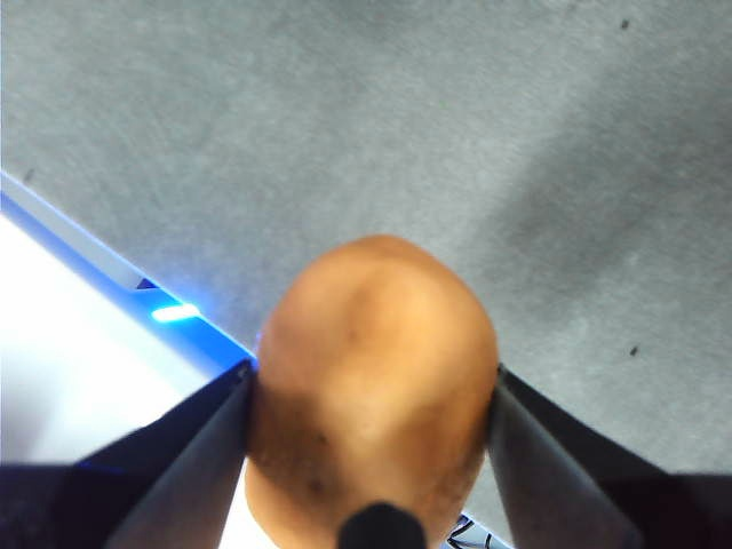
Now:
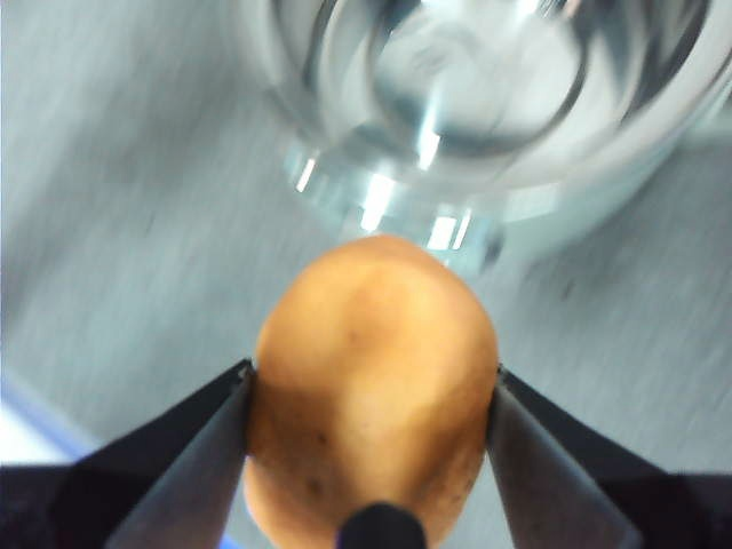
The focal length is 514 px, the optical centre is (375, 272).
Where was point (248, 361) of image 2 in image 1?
on the gripper
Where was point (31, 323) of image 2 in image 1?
out of view
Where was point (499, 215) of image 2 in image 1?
out of view
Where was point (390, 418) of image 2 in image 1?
moved
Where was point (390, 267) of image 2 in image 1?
moved
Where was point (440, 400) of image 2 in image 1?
moved
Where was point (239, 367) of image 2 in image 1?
on the gripper
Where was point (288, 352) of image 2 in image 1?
moved
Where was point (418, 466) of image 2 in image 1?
moved
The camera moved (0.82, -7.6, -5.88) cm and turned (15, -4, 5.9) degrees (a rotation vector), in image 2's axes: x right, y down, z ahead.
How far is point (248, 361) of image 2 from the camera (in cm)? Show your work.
Match in image 1: it moves with the camera, so can't triangulate
Depth ≈ 12.6 cm
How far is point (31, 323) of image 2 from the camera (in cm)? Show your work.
Match in image 1: out of view, so can't triangulate
Depth ≈ 39.3 cm
